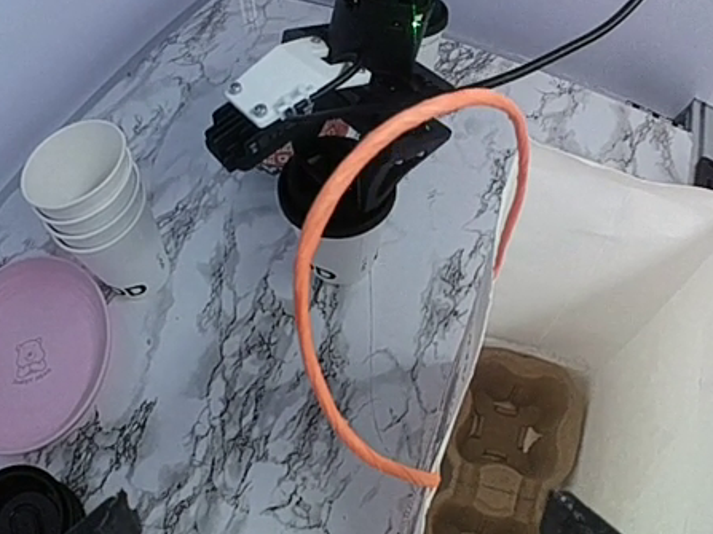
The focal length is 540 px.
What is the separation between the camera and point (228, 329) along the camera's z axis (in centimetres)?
46.1

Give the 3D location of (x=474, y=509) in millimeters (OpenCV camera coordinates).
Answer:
(83, 168, 343)

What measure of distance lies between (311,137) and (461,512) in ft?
0.956

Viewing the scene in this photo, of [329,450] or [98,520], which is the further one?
[329,450]

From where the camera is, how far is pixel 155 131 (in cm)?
58.5

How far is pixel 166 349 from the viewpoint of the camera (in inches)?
17.78

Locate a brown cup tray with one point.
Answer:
(500, 479)

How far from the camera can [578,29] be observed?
0.629m

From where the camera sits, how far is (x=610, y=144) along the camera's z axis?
1.853ft

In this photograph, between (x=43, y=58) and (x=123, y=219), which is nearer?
(x=123, y=219)

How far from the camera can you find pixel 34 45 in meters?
0.522

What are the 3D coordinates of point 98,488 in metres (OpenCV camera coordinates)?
(-0.213, 0.187, 0.389)

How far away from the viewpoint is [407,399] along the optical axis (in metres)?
0.428

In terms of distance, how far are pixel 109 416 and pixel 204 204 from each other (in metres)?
0.230

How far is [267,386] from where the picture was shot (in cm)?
43.5

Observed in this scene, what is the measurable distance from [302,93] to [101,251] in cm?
21.5

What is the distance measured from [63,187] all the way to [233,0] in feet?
1.567

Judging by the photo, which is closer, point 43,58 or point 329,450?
point 329,450
